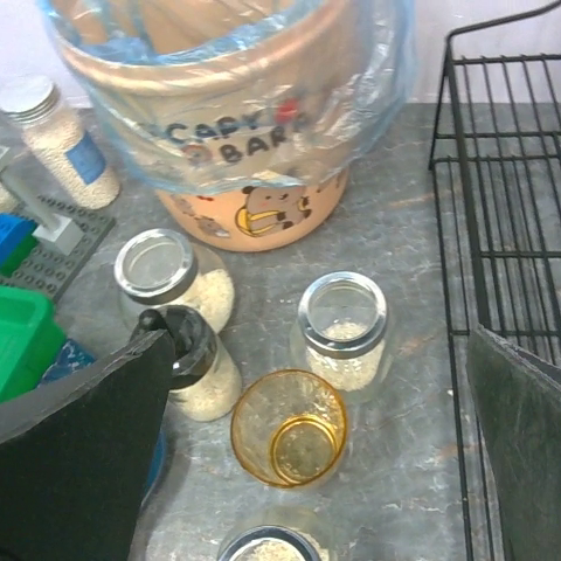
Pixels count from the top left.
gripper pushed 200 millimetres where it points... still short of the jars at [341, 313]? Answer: no
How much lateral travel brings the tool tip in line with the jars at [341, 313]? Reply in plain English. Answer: The off-center distance of the jars at [341, 313] from the gripper centerline is 16 millimetres right.
